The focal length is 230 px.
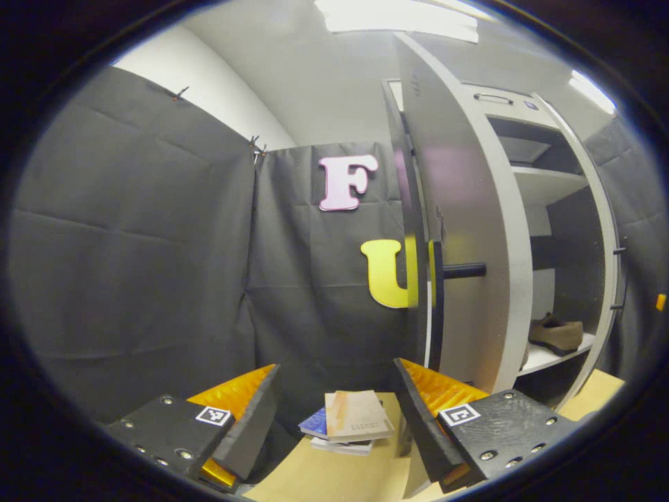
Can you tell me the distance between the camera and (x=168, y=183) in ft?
2.039

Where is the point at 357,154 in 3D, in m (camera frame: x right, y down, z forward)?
(0.134, -0.626, 1.160)

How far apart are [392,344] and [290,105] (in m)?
2.922

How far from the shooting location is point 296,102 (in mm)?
2102

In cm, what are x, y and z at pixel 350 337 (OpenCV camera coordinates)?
(7.4, 43.4, 92.2)

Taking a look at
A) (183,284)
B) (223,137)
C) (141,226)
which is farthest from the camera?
(223,137)

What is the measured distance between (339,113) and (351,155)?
184.4 cm

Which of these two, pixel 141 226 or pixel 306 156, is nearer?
pixel 141 226

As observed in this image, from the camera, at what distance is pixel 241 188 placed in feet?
3.416

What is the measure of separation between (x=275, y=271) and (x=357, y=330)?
48.1 centimetres

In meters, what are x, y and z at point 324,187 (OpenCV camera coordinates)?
(-0.052, -0.373, 1.104)

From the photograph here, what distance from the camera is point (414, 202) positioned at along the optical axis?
0.367 meters

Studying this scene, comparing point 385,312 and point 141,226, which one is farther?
point 385,312

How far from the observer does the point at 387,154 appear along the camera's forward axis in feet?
3.745

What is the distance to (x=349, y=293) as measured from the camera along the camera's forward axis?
3.161 ft

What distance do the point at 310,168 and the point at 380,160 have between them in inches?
15.46

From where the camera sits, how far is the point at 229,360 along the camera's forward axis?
0.750m

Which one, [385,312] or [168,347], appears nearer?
[168,347]

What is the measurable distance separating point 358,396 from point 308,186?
110.6 cm

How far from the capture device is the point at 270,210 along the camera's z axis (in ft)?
3.537

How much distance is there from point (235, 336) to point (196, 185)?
0.739 metres

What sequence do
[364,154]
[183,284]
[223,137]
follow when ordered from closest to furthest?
[183,284] → [223,137] → [364,154]

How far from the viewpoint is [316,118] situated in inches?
96.24
